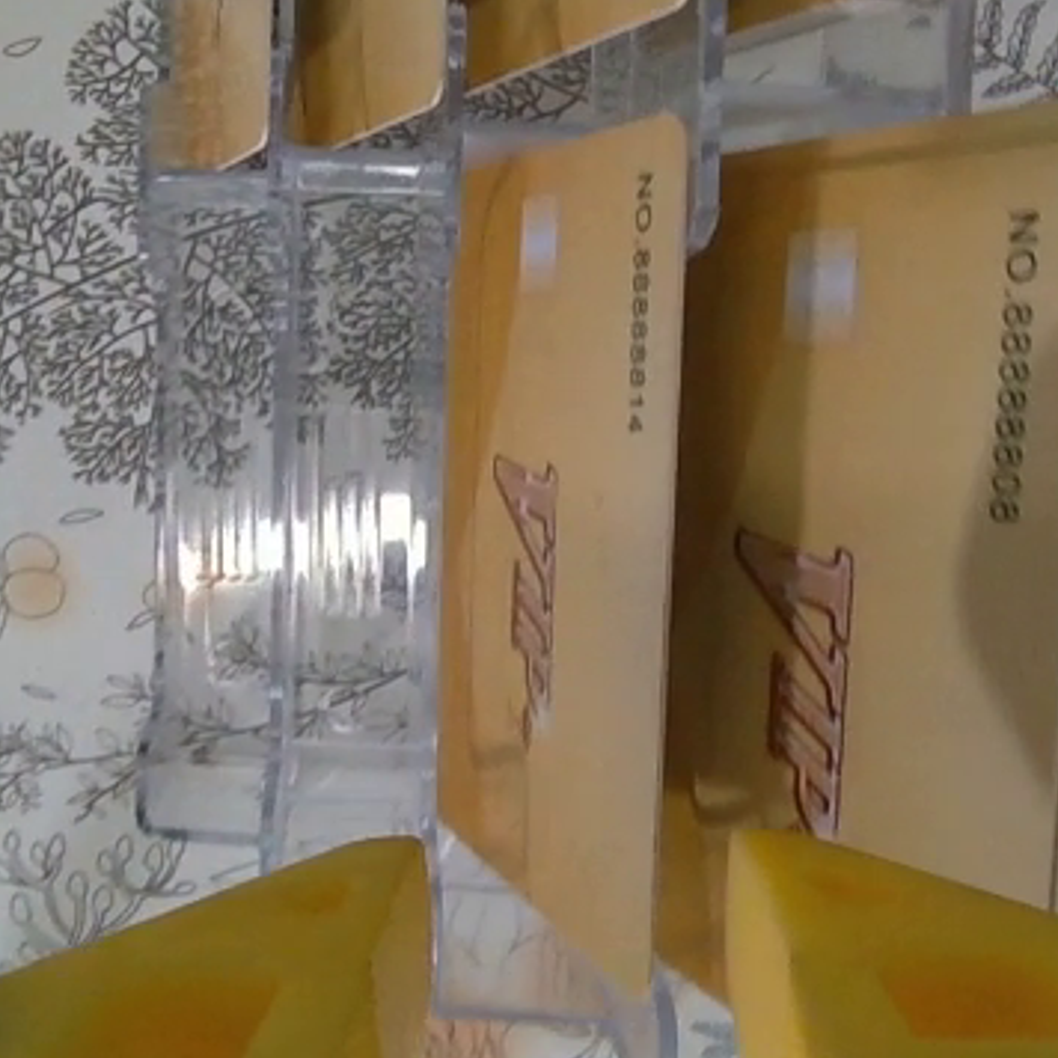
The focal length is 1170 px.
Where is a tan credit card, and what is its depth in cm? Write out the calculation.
Location: (566, 322)
Edge pixels: (540, 912), (575, 140)
Size in the image = sqrt((575 - 540)^2 + (912 - 140)^2) = 773 px
Real size ≈ 8.4 cm
Depth = focal length * real size / size in the image = 1170 * 8.4 / 773 = 12.7 cm
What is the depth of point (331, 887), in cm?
8.0
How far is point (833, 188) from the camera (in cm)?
10.8
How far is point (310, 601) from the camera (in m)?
0.202
